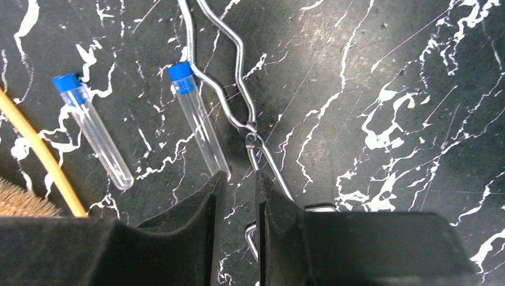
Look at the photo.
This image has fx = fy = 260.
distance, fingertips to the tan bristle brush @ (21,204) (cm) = 17.3
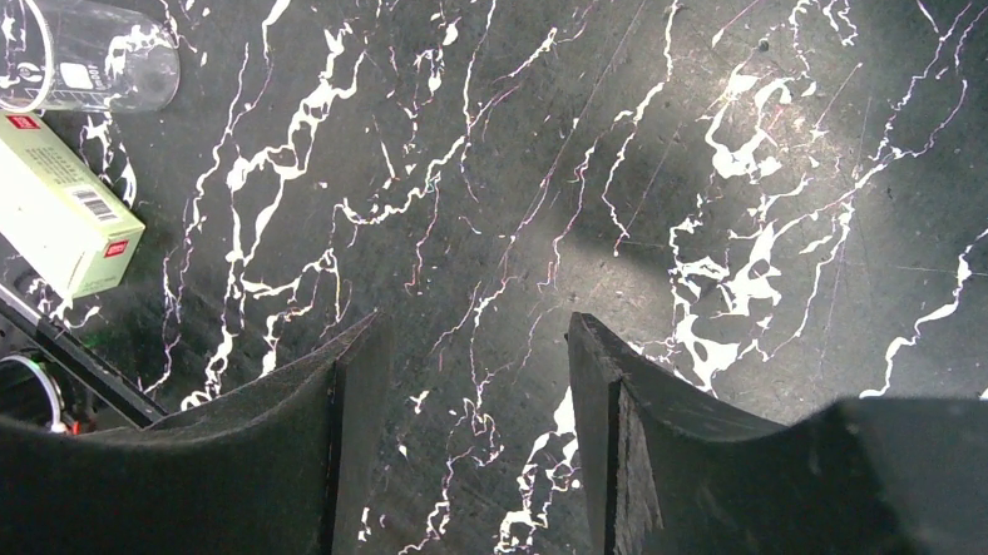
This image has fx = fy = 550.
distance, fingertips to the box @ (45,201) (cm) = 30.9
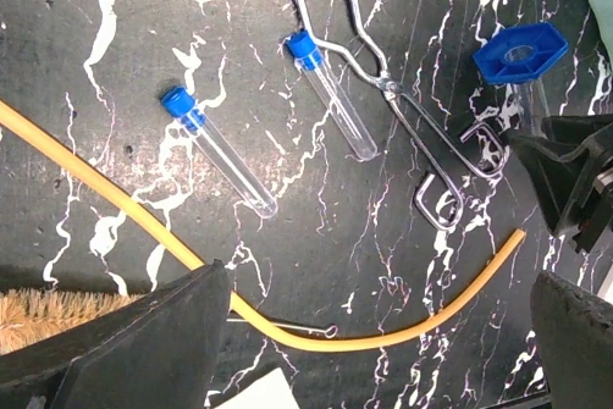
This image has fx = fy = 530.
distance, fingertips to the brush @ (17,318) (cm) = 17.6
